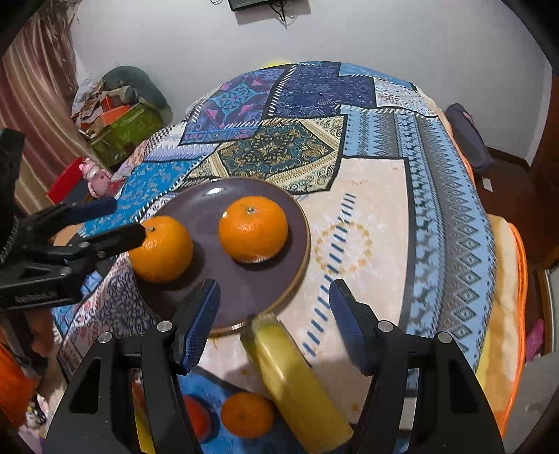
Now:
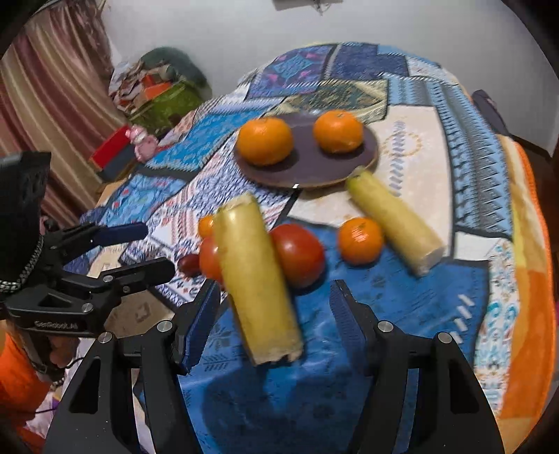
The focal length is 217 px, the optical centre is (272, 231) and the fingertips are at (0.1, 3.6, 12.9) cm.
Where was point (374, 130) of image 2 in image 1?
[309, 215]
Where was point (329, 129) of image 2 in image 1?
[236, 235]
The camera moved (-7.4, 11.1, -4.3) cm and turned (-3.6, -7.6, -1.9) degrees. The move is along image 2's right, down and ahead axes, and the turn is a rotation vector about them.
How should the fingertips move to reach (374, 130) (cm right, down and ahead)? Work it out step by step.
In image 1: (309, 215)
Lens distortion: too large to triangulate
Estimated depth ≈ 25.9 cm
Right of the camera ≈ 14.5 cm
Down from the camera ≈ -14.3 cm
From the fingertips = (right, down, depth) − fingertips = (14.5, -14.3, 25.9) − (0.1, 3.6, 12.9) = (14.4, -17.9, 13.0) cm
If I closed now, would that point be between the fingertips? no
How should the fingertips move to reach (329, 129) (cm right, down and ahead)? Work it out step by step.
In image 1: (236, 235)
Lens distortion: too large to triangulate
Estimated depth ≈ 22.4 cm
Right of the camera ≈ 6.6 cm
Down from the camera ≈ -11.9 cm
From the fingertips = (right, down, depth) − fingertips = (6.6, -11.9, 22.4) − (0.1, 3.6, 12.9) = (6.5, -15.5, 9.5) cm
If I closed now, would that point be between the fingertips? no
